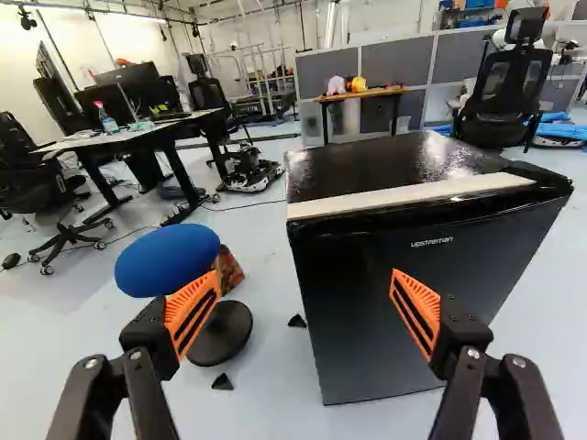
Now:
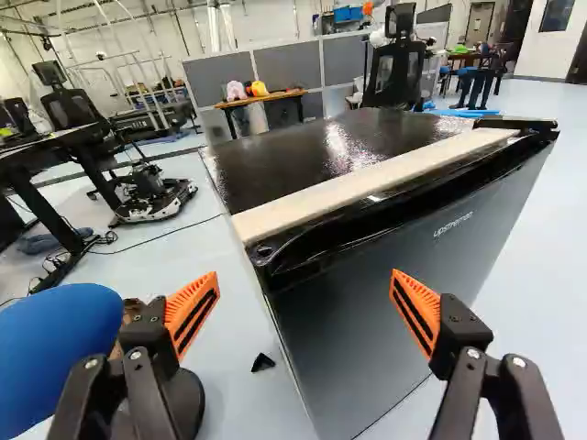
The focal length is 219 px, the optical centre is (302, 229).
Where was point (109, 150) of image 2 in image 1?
[227, 130]
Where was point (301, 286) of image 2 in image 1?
[312, 248]
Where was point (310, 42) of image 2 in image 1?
[425, 37]
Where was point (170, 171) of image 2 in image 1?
[266, 153]
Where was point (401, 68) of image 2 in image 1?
[517, 77]
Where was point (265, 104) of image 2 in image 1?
[362, 99]
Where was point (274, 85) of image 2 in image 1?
[376, 80]
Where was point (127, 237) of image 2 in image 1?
[227, 201]
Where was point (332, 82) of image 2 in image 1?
[440, 79]
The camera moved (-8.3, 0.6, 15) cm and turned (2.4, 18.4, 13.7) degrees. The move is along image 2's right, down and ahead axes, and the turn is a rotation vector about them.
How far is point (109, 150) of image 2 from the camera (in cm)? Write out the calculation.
In image 1: (227, 130)
Lens distortion: small
Corrected for the turn = (227, 130) rotated by (-2.4, -18.4, -13.7) degrees = (112, 155)
Disparity in y = 155 - 150 = 5 px, too small to triangulate
Estimated depth ~ 198.0 cm
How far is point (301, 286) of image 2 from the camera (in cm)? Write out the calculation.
In image 1: (312, 248)
Lens distortion: small
Corrected for the turn = (312, 248) rotated by (-2.4, -18.4, -13.7) degrees = (246, 264)
Disparity in x = 246 - 301 = -55 px
Pixels from centre = 246 - 302 = -56 px
Depth = (focal length * move right - pixels from centre * move ahead) / disparity = (219 * (-8.3) - (-56) * 15) / (-55) = (-1817.7 - (-840)) / (-55) = -977.7 / (-55) = 17.8 cm
